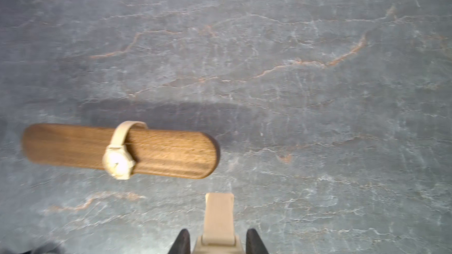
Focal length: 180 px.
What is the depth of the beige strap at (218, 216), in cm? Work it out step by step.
True size ≈ 2.4 cm
Edges: (218, 244), (219, 193)
Size in the image = √((219 − 218)² + (244 − 193)²) = 51 px
Distance = focal length × true size ÷ size in the image = 180 × 2.4 ÷ 51 = 8.5 cm
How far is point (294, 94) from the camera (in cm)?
27.1
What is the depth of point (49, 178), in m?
0.30
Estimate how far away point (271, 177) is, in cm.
25.0
